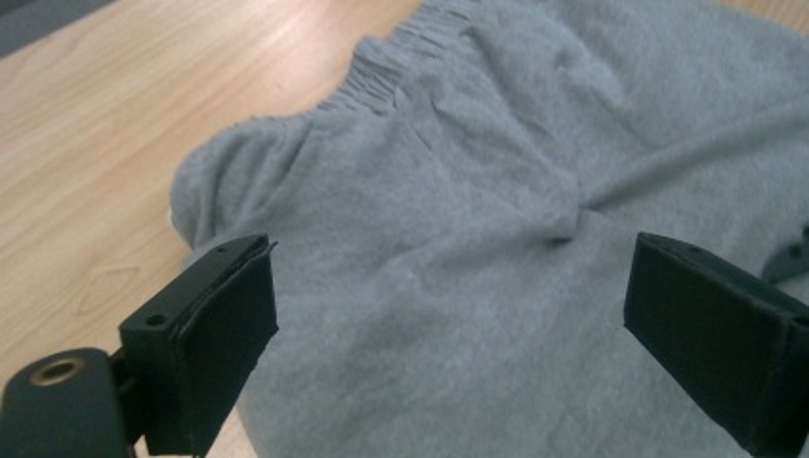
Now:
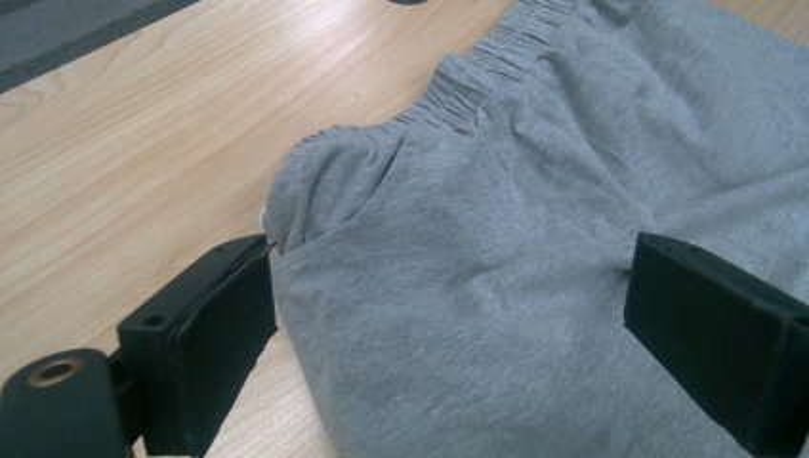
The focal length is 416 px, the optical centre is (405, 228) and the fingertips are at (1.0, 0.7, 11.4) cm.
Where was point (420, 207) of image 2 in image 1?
[334, 191]
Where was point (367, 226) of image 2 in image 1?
[278, 215]
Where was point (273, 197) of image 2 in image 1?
[176, 192]
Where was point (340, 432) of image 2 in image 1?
[254, 428]
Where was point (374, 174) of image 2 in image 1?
[282, 161]
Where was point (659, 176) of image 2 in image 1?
[588, 143]
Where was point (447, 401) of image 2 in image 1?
[361, 386]
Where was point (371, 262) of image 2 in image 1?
[287, 252]
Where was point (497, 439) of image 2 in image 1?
[416, 421]
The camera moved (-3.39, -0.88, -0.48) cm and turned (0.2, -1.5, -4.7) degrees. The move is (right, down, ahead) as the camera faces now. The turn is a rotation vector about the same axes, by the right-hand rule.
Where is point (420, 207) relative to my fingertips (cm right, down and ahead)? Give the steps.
In image 1: (334, 191)
Lens distortion: small
Corrected for the turn = (334, 191) rotated by (-0.2, 1.5, 4.7) degrees = (348, 187)
Parallax in x = 348 − 420 = -72 px
Pixels from centre = 348 − 405 = -57 px
Depth = (focal length × move right − pixels from centre × move ahead) / parallax = (416 × (-3.39) − (-57) × (-0.48)) / (-72) = (-1410.24 − 27.36) / (-72) = -1437.6 / (-72) = 20.0 cm
Right of the camera = (x − centre x) × depth / focal length = (420 − 405) × 20.0 / 416 = 0.7 cm
Down from the camera = (y − centre y) × depth / focal length = (207 − 228) × 20.0 / 416 = -1.0 cm
Offset = (right, down, depth) − fingertips = (0.7, -1.0, 20.0) − (1.0, 0.7, 11.4) = (-0.3, -1.7, 8.6) cm
Would closing now pinch that exact spot? no
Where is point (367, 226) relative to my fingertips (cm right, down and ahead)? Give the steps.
In image 1: (278, 215)
Lens distortion: small
Corrected for the turn = (278, 215) rotated by (-0.2, 1.5, 4.7) degrees = (291, 207)
Parallax in x = 291 − 367 = -76 px
Pixels from centre = 291 − 405 = -114 px
Depth = (focal length × move right − pixels from centre × move ahead) / parallax = (416 × (-3.39) − (-114) × (-0.48)) / (-76) = (-1410.24 − 54.72) / (-76) = -1464.96 / (-76) = 19.3 cm
Right of the camera = (x − centre x) × depth / focal length = (367 − 405) × 19.3 / 416 = -1.8 cm
Down from the camera = (y − centre y) × depth / focal length = (226 − 228) × 19.3 / 416 = -0.1 cm
Offset = (right, down, depth) − fingertips = (-1.8, -0.1, 19.3) − (1.0, 0.7, 11.4) = (-2.8, -0.8, 7.9) cm
Would closing now pinch that exact spot? no
